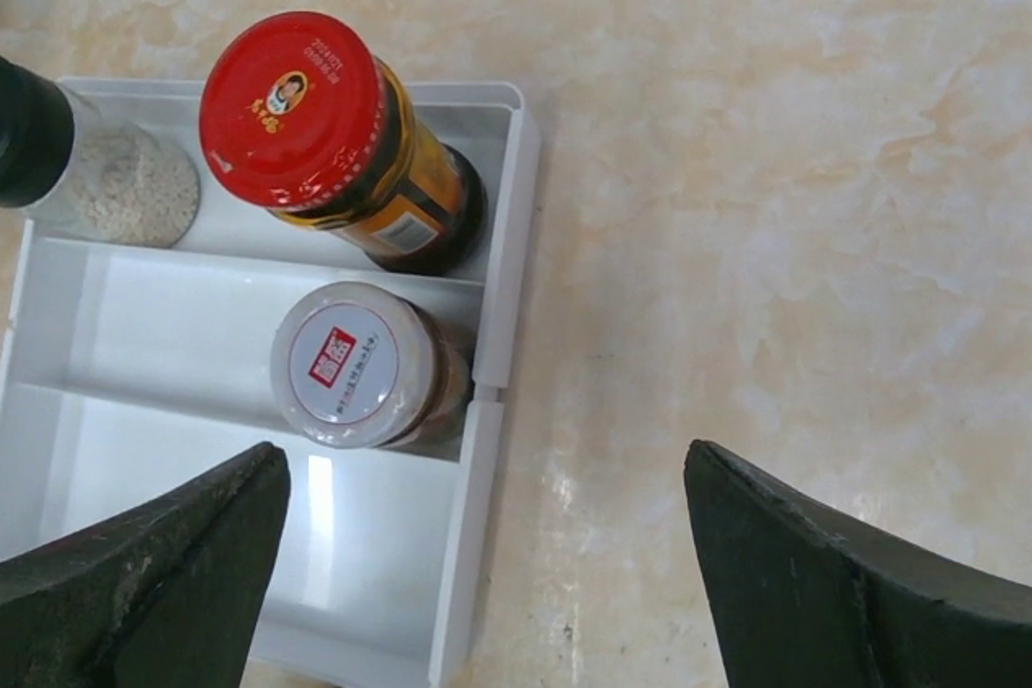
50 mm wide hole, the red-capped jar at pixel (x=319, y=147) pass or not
no

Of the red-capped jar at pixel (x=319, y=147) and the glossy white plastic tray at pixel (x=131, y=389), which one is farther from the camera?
glossy white plastic tray

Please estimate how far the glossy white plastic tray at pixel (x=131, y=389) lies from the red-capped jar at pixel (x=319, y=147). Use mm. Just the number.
248

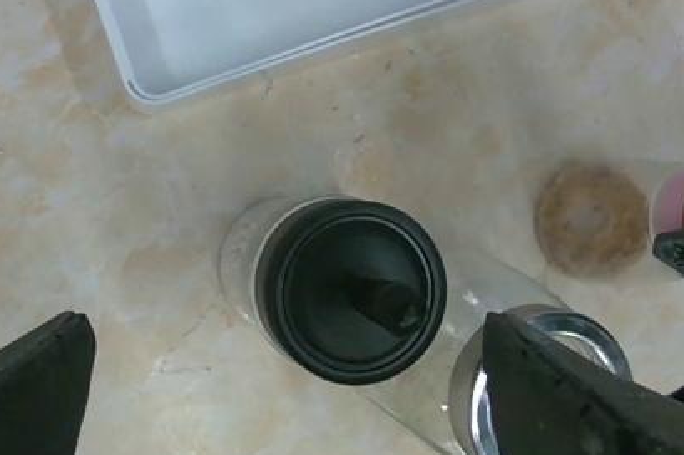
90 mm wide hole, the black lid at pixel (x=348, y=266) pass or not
yes

